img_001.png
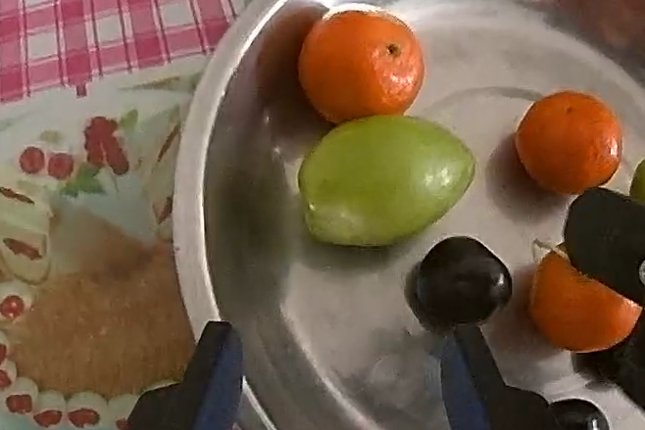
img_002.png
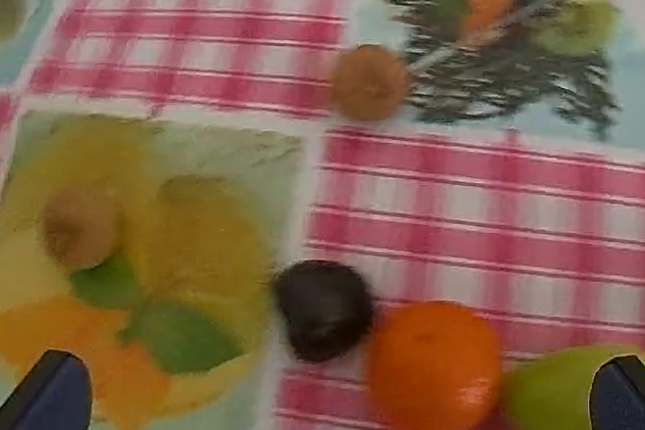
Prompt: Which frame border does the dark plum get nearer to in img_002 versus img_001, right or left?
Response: left

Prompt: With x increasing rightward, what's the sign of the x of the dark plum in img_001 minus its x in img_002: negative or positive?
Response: positive

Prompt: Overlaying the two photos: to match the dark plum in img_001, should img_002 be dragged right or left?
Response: right

